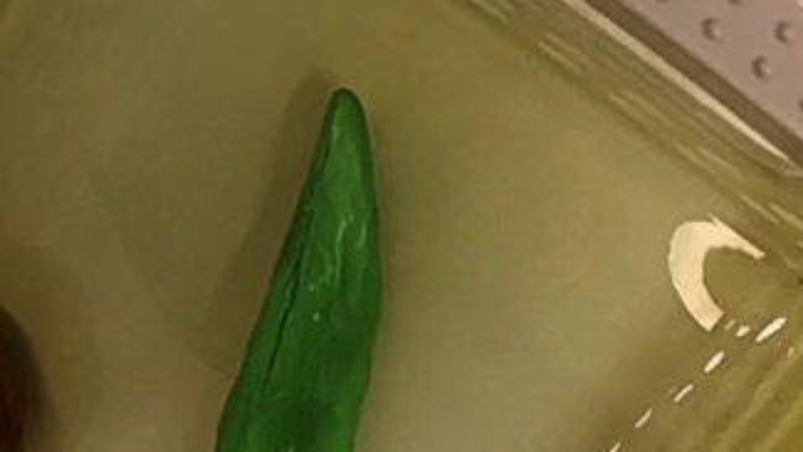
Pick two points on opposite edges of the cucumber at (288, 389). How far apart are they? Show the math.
Real size ~ 2.4 cm
Edge pixels: (239, 379), (362, 405)
Size in pixels = sqrt((362 - 239)**2 + (405 - 379)**2) = 126 px
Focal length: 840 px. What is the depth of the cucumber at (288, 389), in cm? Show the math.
Depth = focal length * real size / size in pixels = 840 * 2.4 / 126 = 16.0 cm
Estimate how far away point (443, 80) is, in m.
0.162
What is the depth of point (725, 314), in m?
0.156
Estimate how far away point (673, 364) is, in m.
0.158
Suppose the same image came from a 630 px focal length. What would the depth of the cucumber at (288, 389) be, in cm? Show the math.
Depth = focal length * real size / size in pixels = 630 * 2.4 / 126 = 12.0 cm
